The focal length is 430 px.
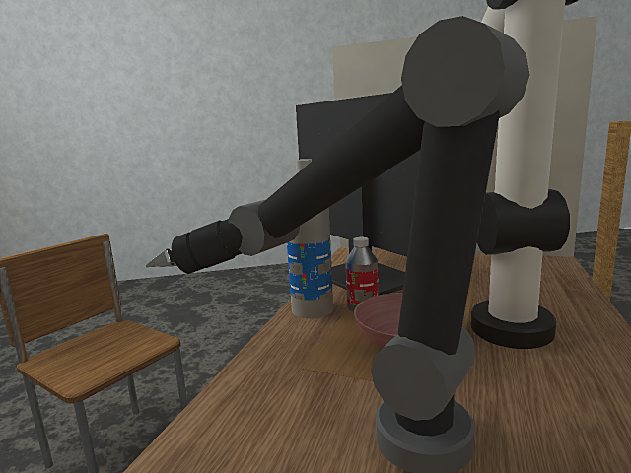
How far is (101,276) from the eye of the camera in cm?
179.3

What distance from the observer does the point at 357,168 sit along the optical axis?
497 millimetres

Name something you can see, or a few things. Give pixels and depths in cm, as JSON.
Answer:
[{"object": "bottle", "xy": [361, 273], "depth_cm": 85.3}]

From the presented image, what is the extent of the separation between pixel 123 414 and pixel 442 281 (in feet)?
6.615

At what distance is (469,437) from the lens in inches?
18.63

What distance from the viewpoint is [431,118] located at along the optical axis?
37.4cm

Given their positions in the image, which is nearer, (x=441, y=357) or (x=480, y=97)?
(x=480, y=97)

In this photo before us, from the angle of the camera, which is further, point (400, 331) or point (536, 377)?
point (536, 377)

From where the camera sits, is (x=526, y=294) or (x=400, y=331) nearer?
(x=400, y=331)

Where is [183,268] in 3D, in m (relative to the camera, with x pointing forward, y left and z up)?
(0.749, 0.228, -0.056)

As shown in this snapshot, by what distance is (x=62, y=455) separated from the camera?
1748mm

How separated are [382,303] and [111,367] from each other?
1144mm

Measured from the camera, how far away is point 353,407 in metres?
0.585

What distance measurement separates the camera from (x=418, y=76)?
372mm

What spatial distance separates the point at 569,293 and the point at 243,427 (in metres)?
0.738

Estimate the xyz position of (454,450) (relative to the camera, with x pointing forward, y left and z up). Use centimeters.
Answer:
(45.7, -14.7, -22.7)

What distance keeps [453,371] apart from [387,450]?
0.406 feet

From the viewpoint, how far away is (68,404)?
208.5 centimetres
